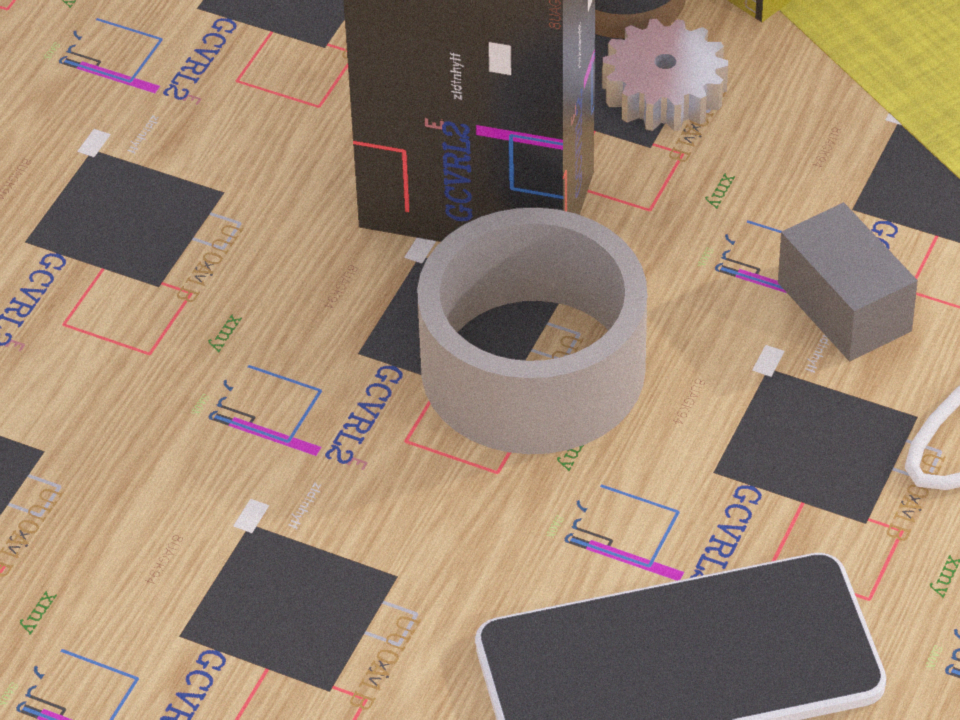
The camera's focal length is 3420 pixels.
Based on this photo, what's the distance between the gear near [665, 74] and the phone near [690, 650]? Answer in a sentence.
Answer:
The actual distance between the gear near [665, 74] and the phone near [690, 650] is close to 0.31 m.
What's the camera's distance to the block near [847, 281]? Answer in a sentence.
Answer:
In this image, the depth of the block near [847, 281] is roughly 1.42 m.
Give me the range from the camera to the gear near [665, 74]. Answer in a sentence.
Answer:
The camera sees the gear near [665, 74] at a depth of 1.53 m.
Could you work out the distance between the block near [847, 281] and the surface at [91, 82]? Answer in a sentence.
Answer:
The distance of the block near [847, 281] from the surface at [91, 82] is about 0.37 m.
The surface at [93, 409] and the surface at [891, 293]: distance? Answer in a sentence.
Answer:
A straight line from the surface at [93, 409] to the surface at [891, 293] would be 0.34 m long.
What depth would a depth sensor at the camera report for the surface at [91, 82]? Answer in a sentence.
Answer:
Looking through the camera, the surface at [91, 82] is about 1.56 m away.
